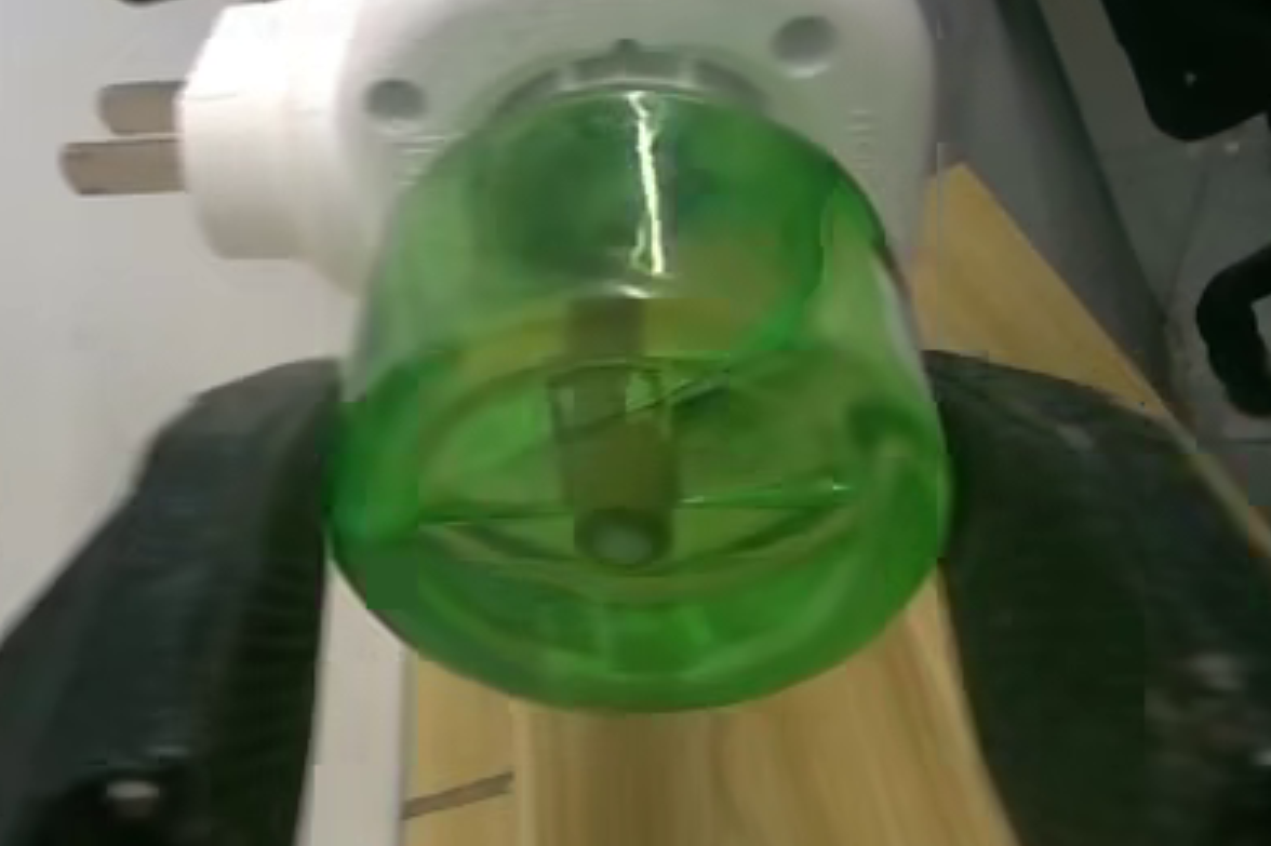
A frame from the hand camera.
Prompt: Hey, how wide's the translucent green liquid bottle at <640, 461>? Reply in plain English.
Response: 4.2cm or so.

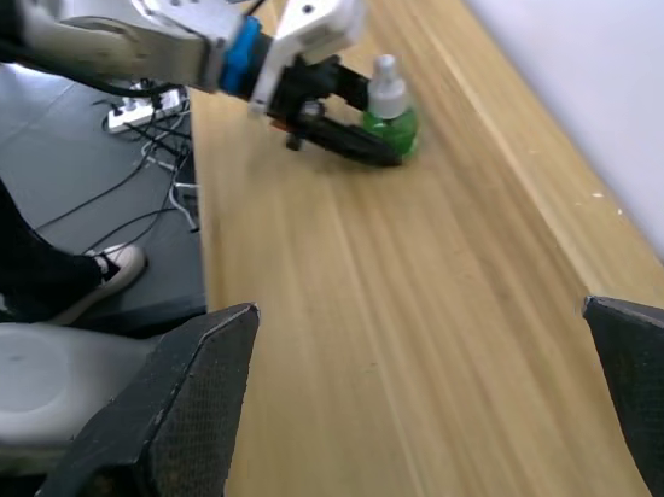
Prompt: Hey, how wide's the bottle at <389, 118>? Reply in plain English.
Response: 3.4cm or so.

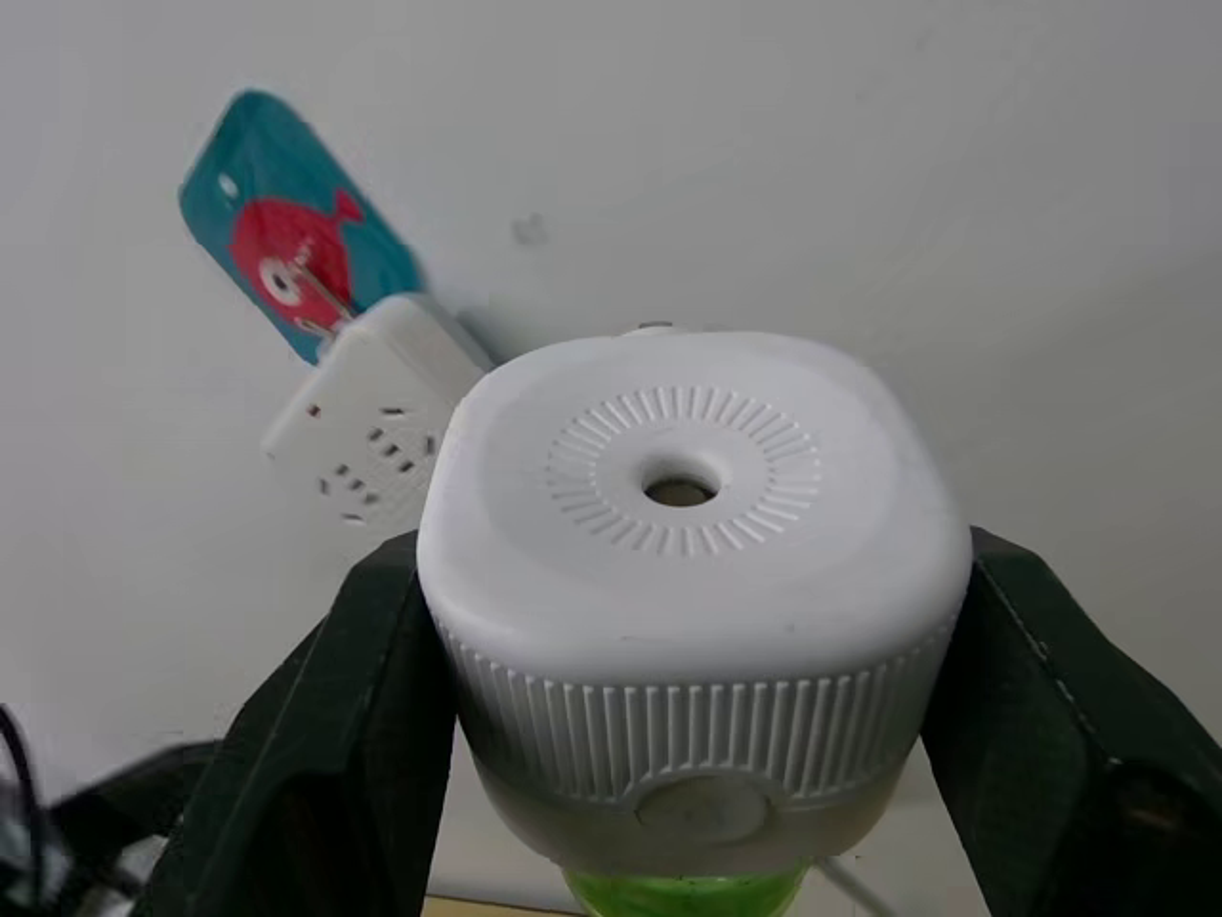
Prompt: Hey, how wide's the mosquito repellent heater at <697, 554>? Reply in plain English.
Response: 4.9cm or so.

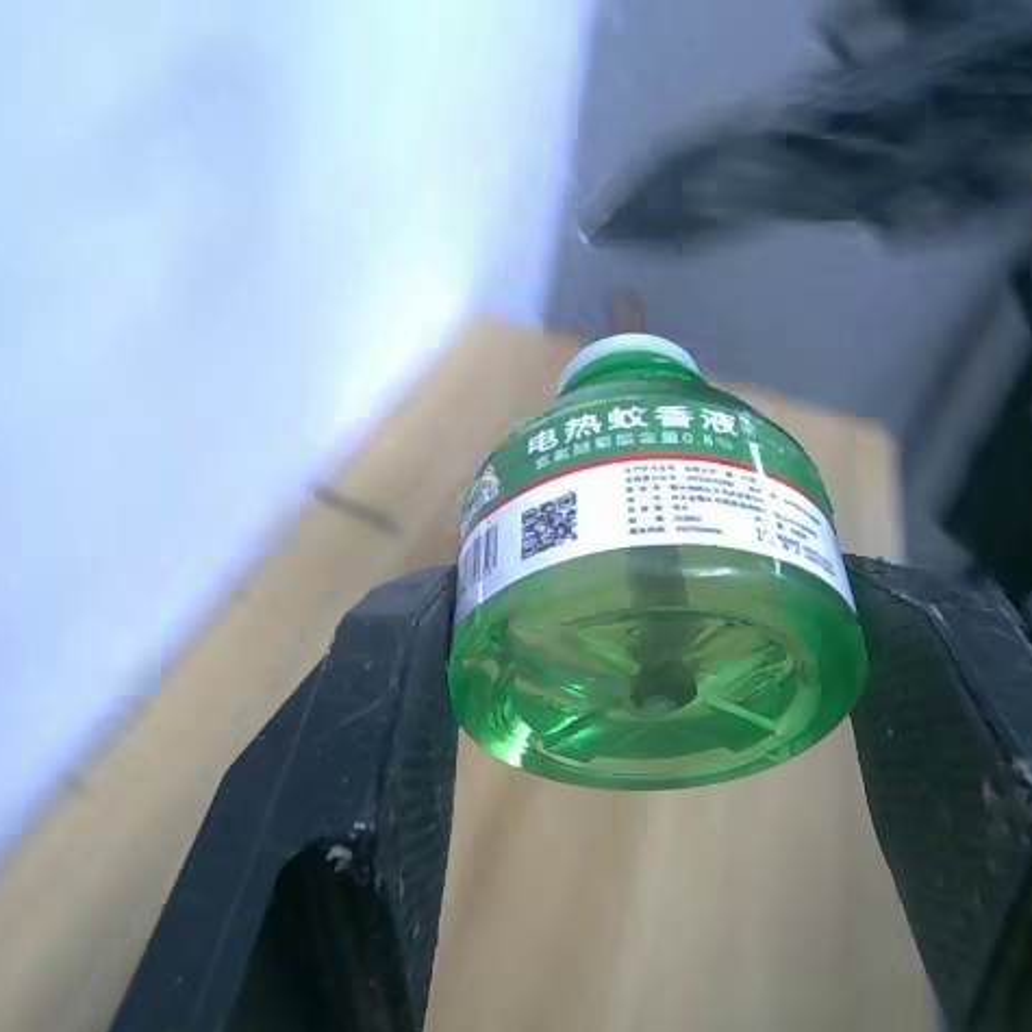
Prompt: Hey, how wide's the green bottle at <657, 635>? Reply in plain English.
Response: 3.8cm or so.

